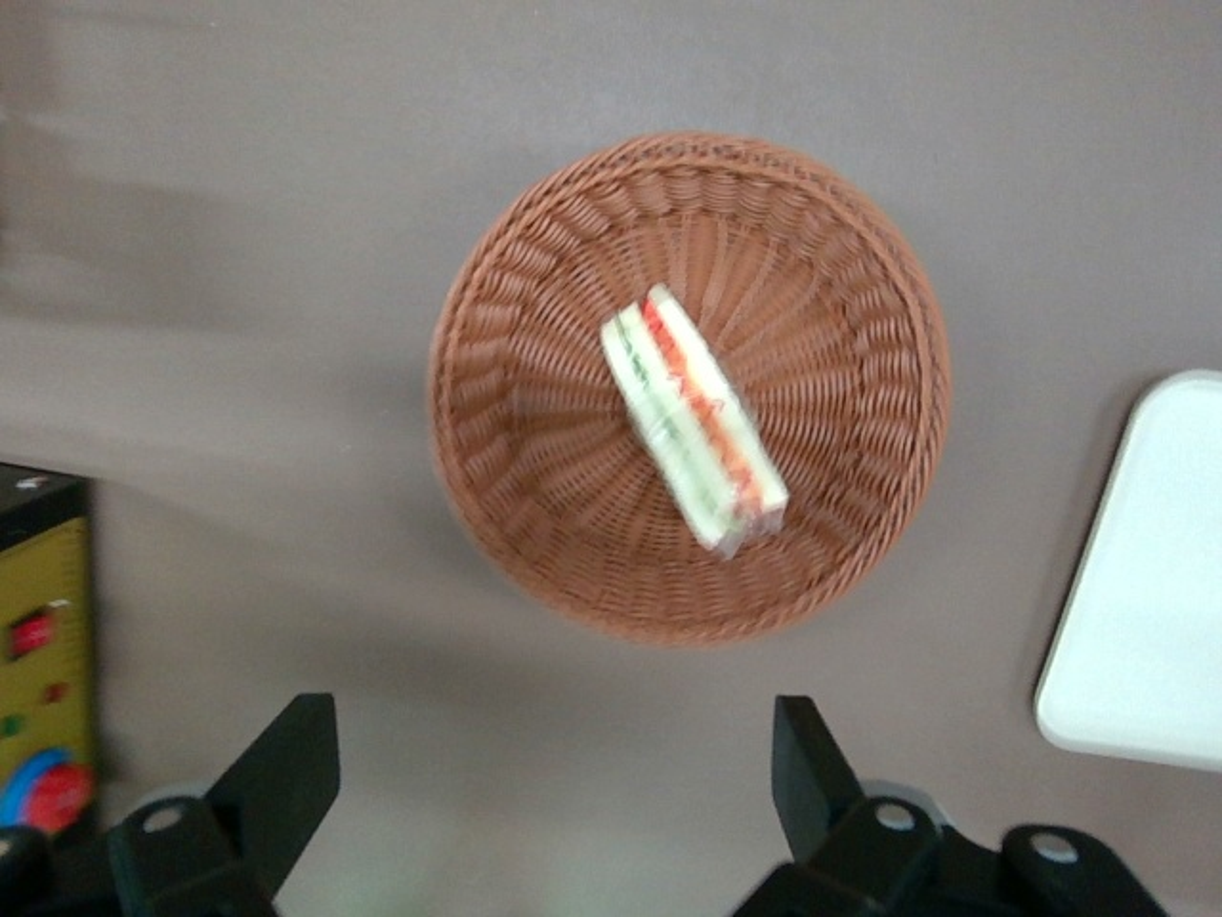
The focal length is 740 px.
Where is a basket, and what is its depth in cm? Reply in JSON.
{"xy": [518, 478], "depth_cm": 46.9}
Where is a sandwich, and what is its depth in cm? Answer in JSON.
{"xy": [695, 417], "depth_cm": 38.0}
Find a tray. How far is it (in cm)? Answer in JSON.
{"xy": [1146, 591], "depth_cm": 49.6}
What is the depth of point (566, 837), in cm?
56.8
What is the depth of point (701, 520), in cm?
36.2
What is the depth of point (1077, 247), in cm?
44.0
